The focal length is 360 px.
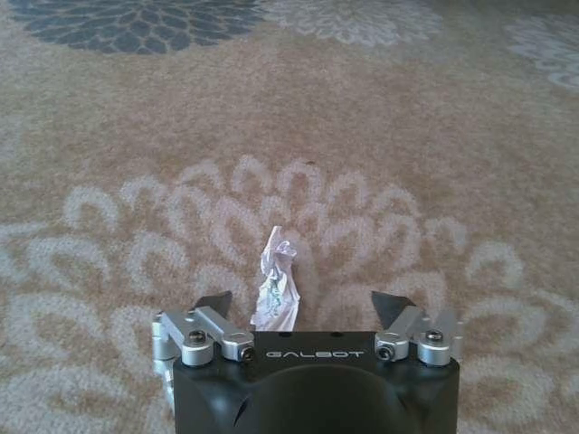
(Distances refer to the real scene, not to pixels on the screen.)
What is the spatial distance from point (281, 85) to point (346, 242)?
0.236 metres

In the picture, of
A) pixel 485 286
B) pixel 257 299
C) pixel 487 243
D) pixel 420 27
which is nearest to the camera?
pixel 257 299

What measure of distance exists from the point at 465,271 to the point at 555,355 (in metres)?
0.072

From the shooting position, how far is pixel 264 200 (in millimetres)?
290

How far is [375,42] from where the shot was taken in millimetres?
524

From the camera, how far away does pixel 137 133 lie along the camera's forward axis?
334 mm

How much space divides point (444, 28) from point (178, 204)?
0.565m

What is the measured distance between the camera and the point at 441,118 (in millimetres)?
397

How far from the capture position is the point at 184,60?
0.441 metres

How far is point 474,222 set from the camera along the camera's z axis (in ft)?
0.960

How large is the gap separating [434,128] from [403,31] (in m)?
0.277

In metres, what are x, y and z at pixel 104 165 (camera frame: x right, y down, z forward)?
(-0.154, -0.046, 0.301)

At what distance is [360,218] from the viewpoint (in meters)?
0.285

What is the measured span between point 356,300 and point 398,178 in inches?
5.41

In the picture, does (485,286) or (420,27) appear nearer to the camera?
(485,286)

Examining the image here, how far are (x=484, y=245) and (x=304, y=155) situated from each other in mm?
170

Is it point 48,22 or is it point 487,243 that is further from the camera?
point 48,22

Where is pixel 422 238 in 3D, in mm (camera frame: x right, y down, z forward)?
(108, 15, 277)

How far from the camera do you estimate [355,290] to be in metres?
0.240

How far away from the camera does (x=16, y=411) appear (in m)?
0.177

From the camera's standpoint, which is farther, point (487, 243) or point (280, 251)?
point (487, 243)

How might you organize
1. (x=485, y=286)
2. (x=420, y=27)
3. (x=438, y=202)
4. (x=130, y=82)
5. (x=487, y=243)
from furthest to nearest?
(x=420, y=27) > (x=130, y=82) > (x=438, y=202) > (x=487, y=243) > (x=485, y=286)

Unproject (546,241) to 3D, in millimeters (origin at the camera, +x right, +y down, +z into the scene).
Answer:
(213, 18, 285)
